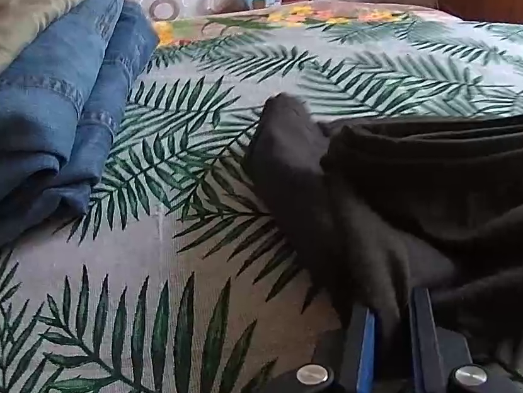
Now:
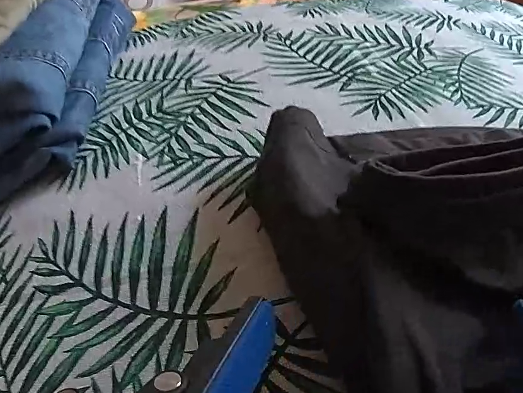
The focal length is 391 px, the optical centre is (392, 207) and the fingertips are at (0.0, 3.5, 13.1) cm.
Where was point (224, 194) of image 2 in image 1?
[260, 263]
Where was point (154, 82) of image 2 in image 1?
[177, 114]
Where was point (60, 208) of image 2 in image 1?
[71, 261]
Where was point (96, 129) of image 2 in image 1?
[113, 166]
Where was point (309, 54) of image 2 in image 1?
[349, 88]
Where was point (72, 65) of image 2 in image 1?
[85, 93]
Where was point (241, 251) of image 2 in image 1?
[282, 340]
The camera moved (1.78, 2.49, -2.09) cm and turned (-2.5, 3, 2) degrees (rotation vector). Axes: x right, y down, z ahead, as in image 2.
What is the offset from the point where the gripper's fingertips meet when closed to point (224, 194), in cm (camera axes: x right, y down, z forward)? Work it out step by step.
Match in image 1: (260, 263)
Lens distortion: significant, but it mostly cancels in the depth
Without the rotation = (260, 263) rotated by (2.5, -3, -2) degrees = (239, 252)
Disparity in y = 252 − 194 = 58 px
Pixels from centre = 252 − 207 = 45 px
Depth = (focal length × move down − pixels from centre × move ahead) ÷ disparity = (391 × 2.49 − 45 × (-2.09)) ÷ 58 = (973.59 − (-94.05)) ÷ 58 = 1067.64 ÷ 58 = 18.4 cm
Right of the camera ≈ -8.4 cm
Down from the camera ≈ -0.7 cm
Offset = (right, down, depth) − fingertips = (-8.4, -0.7, 18.4) − (0.0, 3.5, 13.1) = (-8.4, -4.2, 5.3) cm
Would closing now pinch that exact spot? no
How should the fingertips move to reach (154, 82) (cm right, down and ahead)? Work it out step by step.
Match in image 1: (177, 114)
Lens distortion: too large to triangulate
Depth by eye ≈ 24.3 cm
Right of the camera ≈ -17.9 cm
Down from the camera ≈ -9.3 cm
Offset = (right, down, depth) − fingertips = (-17.9, -9.3, 24.3) − (0.0, 3.5, 13.1) = (-17.9, -12.8, 11.2) cm
Would closing now pinch that exact spot? no
